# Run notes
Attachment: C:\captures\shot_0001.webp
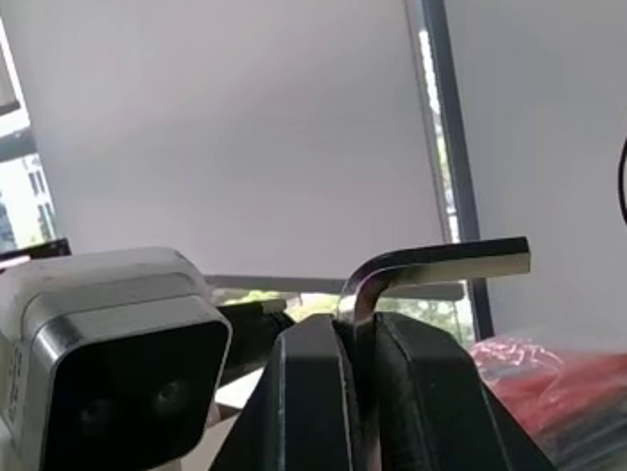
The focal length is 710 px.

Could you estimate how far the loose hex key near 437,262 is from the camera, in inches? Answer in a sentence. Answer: It's roughly 3.9in from the lens.
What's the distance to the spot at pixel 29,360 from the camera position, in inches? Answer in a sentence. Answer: Its depth is about 5.4in.
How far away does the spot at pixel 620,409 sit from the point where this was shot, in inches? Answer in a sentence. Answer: I'd say 21.4in.
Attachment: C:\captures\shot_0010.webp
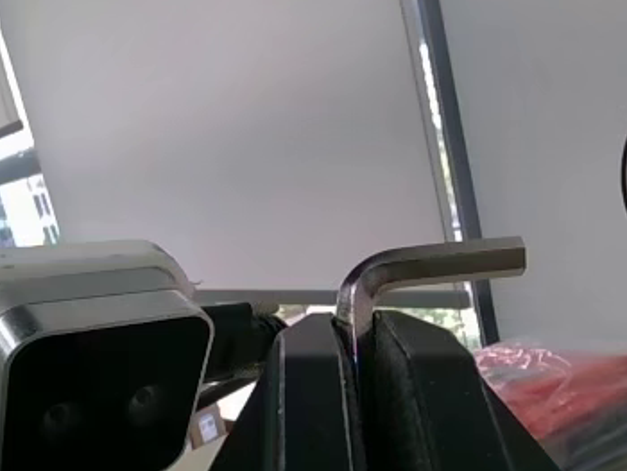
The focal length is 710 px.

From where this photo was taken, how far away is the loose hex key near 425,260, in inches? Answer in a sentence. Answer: It's 4.1in away.
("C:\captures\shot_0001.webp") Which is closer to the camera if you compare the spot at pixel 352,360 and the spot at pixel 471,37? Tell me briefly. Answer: The spot at pixel 352,360.
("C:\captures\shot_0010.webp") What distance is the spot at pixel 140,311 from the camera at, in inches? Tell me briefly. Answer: 5.2in, roughly.
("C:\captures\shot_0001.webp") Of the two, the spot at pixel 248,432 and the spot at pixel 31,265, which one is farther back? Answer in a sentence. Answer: The spot at pixel 31,265 is further away.
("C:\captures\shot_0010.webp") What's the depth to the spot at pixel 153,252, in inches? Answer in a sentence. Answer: I'd say 5.7in.
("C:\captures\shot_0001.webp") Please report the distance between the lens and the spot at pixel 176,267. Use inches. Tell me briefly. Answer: Roughly 6.4in from the viewpoint.
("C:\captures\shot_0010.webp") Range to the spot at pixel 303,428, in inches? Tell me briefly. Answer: Roughly 2.6in.
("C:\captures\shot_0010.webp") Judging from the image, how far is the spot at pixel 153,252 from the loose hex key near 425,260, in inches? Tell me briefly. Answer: Estimated: 2.6in.
